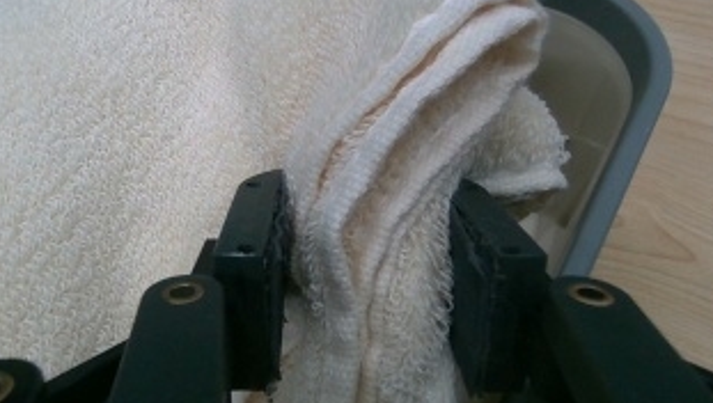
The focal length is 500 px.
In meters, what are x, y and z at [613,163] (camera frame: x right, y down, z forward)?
(0.054, -0.008, 0.110)

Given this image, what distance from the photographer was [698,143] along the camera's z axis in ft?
0.714

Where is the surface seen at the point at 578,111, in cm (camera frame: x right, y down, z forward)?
(6.7, -2.8, 15.6)

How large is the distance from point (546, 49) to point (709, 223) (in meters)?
0.101

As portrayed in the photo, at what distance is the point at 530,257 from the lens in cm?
7.2

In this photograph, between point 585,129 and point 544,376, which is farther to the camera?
point 585,129

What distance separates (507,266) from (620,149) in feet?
0.187

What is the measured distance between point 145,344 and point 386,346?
0.039m

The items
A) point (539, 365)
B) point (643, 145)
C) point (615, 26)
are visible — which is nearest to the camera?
point (539, 365)

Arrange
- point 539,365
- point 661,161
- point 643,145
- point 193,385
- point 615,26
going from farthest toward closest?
point 661,161, point 615,26, point 643,145, point 539,365, point 193,385

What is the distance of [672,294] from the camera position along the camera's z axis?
18.5cm

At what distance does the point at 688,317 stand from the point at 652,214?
4.1 cm

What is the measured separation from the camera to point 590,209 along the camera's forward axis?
0.105 meters

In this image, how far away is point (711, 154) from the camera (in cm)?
21.4

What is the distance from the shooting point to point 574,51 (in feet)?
0.492

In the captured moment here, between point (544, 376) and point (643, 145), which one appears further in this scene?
point (643, 145)

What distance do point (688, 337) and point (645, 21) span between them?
10.9 cm

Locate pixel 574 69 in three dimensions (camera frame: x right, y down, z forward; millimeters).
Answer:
(65, -39, 152)

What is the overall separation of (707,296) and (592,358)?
0.157 m

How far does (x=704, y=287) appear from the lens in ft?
0.608

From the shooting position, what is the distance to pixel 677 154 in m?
0.215

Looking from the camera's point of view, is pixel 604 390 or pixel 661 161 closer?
pixel 604 390

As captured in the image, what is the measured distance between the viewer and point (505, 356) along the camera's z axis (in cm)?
7.8
